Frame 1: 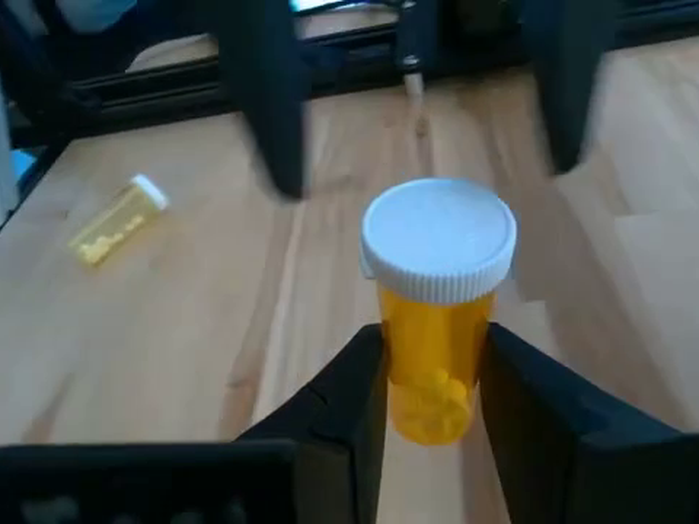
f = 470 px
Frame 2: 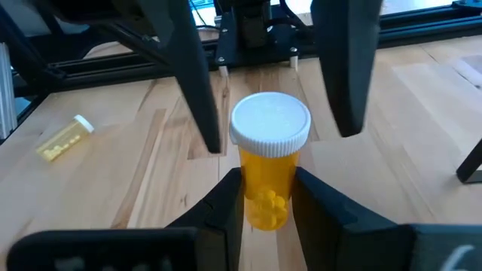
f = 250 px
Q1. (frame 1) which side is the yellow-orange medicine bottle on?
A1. left

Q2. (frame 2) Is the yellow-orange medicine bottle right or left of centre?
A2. left

